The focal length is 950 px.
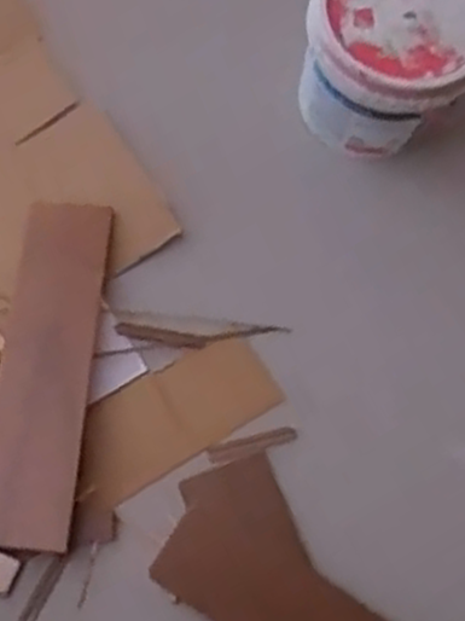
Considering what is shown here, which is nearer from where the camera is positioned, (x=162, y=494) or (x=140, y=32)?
(x=162, y=494)

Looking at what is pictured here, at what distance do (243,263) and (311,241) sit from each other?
12.6 cm

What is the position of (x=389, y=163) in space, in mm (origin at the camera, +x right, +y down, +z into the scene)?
(257, -242, 1583)

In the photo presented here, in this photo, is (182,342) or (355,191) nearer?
(182,342)

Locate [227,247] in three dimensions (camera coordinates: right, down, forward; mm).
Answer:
(-8, -101, 1508)

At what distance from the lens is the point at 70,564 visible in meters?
1.29

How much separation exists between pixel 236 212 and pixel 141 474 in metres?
0.43

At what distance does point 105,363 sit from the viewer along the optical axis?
53.65 inches

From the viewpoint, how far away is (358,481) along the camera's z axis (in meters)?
1.66

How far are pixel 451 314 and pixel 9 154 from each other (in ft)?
2.66

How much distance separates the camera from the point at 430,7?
1345mm

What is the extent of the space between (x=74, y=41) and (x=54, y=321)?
500mm

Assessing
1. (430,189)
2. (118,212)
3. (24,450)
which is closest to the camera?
(24,450)

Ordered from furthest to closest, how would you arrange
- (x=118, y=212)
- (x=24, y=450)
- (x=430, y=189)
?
(x=430, y=189) → (x=118, y=212) → (x=24, y=450)

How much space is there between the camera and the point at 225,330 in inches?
55.36

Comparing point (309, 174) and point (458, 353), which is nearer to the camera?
point (309, 174)

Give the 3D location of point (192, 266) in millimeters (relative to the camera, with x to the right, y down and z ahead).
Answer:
(-63, -69, 1486)

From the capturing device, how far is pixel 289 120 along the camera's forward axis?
1499 millimetres

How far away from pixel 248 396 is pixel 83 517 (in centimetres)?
28.4

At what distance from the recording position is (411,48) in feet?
4.34

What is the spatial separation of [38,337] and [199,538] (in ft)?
1.18

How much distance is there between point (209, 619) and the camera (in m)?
1.30

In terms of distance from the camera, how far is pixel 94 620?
1.29m
